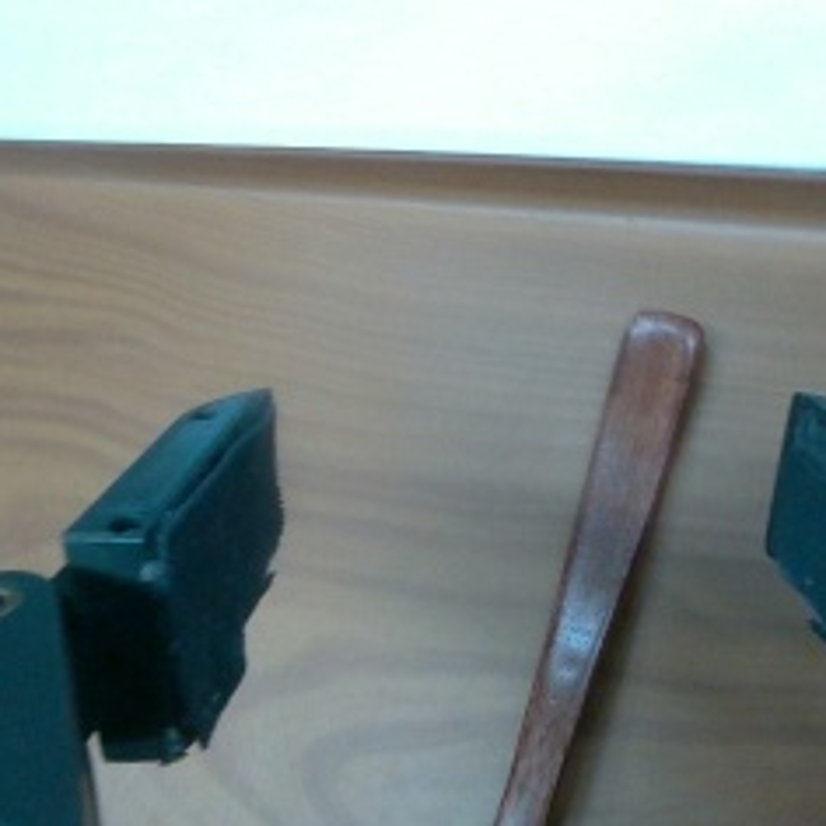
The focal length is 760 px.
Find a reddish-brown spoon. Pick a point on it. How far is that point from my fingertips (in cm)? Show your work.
Where the fingertips would meet: at (510, 453), depth ≈ 11.2 cm
Reddish-brown spoon: at (656, 372), depth ≈ 15.9 cm
Forward = object depth - fingertip depth = 15.9 - 11.2 = 4.7 cm
Right of the fingertips ≈ 3.4 cm
Down from the fingertips ≈ -1.4 cm
Distance = √(forward² + right² + down²) = √(4.7² + 3.4² + (-1.4)²) = 6.0 cm
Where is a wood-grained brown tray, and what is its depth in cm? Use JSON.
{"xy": [61, 288], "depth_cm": 24.2}
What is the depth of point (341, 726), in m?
0.157
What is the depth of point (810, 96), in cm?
17.4
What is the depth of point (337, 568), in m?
0.170
